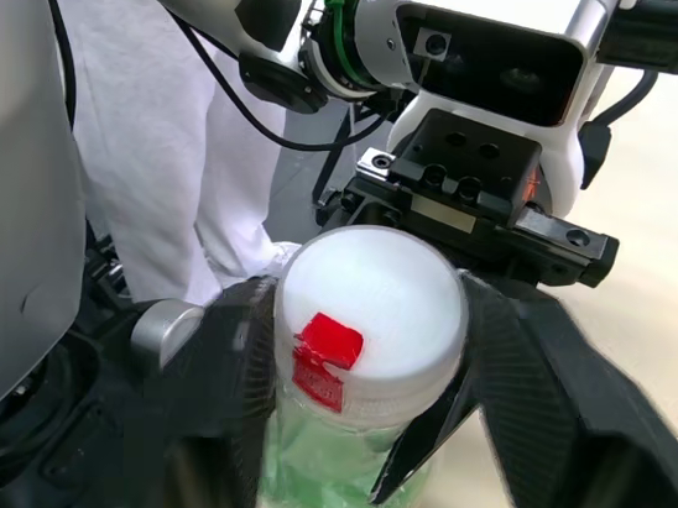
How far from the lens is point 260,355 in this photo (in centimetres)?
8.1

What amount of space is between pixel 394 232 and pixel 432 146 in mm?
41

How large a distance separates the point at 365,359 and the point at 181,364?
30 mm

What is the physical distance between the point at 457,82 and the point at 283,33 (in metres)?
0.203

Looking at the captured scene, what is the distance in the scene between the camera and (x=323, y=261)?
96mm

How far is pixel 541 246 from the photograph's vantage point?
130 mm

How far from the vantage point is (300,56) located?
29.6cm

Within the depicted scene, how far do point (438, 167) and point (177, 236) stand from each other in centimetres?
63.2

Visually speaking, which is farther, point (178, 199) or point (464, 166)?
point (178, 199)

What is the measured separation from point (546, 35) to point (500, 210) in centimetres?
4.2

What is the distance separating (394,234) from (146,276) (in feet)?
2.322

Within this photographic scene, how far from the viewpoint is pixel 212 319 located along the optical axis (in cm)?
8.1

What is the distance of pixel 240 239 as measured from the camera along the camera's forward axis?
942mm

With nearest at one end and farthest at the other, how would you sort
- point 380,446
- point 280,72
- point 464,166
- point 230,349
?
1. point 230,349
2. point 380,446
3. point 464,166
4. point 280,72

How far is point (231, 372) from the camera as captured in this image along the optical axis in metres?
0.067

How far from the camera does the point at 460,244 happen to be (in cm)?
13.8

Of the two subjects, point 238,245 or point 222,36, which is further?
point 238,245

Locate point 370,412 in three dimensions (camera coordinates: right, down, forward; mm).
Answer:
(6, 28, 86)

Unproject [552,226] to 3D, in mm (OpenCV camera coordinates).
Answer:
(57, -7, 131)

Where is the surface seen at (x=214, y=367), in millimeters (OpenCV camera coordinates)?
(-18, 16, 68)

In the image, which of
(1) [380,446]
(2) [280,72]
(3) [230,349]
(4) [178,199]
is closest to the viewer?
(3) [230,349]

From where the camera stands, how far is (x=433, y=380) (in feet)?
0.283
